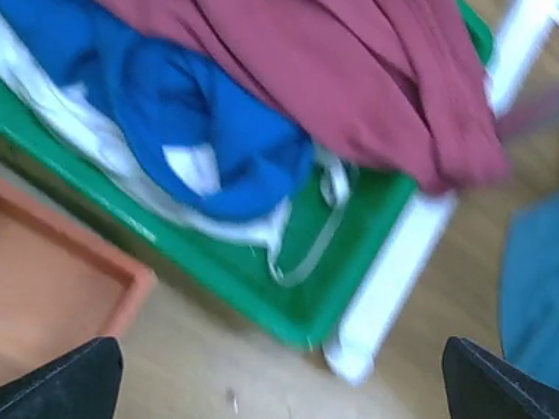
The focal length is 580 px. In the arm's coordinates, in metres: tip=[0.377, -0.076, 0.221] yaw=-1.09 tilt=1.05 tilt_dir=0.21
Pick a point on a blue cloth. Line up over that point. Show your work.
Blue cloth: pixel (168, 93)
Going straight down, the gripper lands at: (144, 351)
Offset right in the image ~ 0.001 m
Offset up in the image ~ 0.139 m
Image right, in the arm's axes = (cos(yaw), sin(yaw)) = (cos(-1.09), sin(-1.09)) = (0.462, -0.887)
Image up, in the arm's axes = (-sin(yaw), cos(yaw)) = (0.887, 0.462)
Move = offset right * image right + offset up * image up = 0.001 * (0.462, -0.887) + 0.139 * (0.887, 0.462) = (0.124, 0.063) m
Goal = tip + move = (0.377, -0.076) + (0.124, 0.063) = (0.501, -0.013) m
Distance to move = sqrt(0.124**2 + 0.063**2) = 0.139 m
Lined up already (within 0.02 m)? 0.139 >= 0.02, so no
